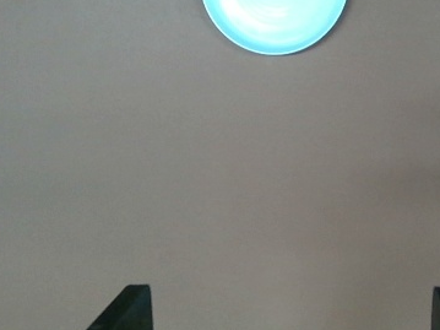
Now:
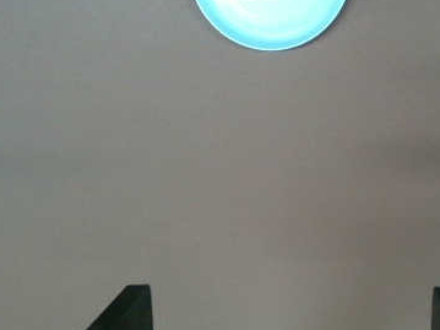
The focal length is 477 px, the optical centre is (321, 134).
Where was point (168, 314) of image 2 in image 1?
[175, 311]
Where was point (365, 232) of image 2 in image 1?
[365, 228]
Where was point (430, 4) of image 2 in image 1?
[422, 11]
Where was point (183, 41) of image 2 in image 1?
[193, 47]
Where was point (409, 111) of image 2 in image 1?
[405, 111]
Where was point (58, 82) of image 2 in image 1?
[77, 87]
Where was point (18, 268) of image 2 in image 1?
[33, 265]
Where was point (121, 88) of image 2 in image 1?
[136, 92]
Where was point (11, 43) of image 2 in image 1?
[35, 50]
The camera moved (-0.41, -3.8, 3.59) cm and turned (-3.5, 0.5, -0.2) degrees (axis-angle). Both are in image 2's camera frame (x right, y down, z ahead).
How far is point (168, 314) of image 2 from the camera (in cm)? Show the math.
In image 1: (175, 311)
Lens distortion: small
Corrected for the turn = (175, 311) rotated by (3.5, -0.5, 0.2) degrees = (173, 278)
Disparity in y = 278 - 314 = -36 px
Pixels from centre = 278 - 134 = 144 px
Depth = (focal length * move down - pixels from centre * move ahead) / disparity = (477 * (-3.8) - 144 * 3.59) / (-36) = (-1812.6 - 516.96) / (-36) = -2329.56 / (-36) = 64.7 cm
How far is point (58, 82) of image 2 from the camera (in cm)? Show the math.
In image 1: (77, 87)
Lens distortion: small
Corrected for the turn = (77, 87) rotated by (3.5, -0.5, 0.2) degrees = (70, 56)
Disparity in y = 56 - 82 = -26 px
Pixels from centre = 56 - 134 = -78 px
Depth = (focal length * move down - pixels from centre * move ahead) / disparity = (477 * (-3.8) - (-78) * 3.59) / (-26) = (-1812.6 - (-280.02)) / (-26) = -1532.58 / (-26) = 58.9 cm
